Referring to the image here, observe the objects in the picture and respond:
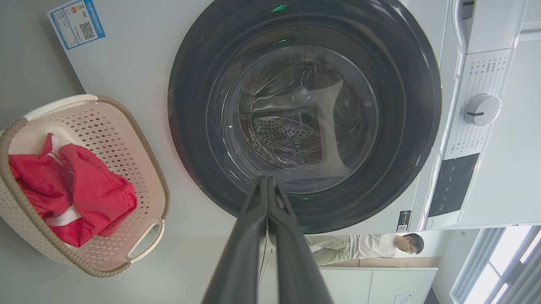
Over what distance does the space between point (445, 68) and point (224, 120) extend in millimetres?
383

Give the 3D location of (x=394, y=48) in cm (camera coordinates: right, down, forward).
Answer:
(18.1, -14.7, 29.7)

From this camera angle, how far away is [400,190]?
0.38 meters

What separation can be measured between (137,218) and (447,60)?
63.3cm

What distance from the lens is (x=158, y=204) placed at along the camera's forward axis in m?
0.45

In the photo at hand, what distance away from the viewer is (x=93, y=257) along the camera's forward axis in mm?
342

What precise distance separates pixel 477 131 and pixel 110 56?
665mm

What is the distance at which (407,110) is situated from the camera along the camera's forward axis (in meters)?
0.33

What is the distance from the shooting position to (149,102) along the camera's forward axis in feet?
1.29

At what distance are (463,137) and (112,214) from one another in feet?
1.99

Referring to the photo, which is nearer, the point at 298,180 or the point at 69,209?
the point at 69,209

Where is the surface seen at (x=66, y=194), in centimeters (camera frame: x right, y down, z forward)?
(-29.7, 6.7, 28.6)

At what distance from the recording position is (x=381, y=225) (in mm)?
459

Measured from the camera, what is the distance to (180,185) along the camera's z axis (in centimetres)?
47.7

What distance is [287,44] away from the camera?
33.8cm

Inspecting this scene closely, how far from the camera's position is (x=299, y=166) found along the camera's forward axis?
0.45m

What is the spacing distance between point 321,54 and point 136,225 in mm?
484

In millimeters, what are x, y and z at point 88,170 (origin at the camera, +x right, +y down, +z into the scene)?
(-273, 33, 300)

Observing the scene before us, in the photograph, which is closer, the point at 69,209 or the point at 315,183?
the point at 69,209

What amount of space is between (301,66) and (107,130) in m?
0.39
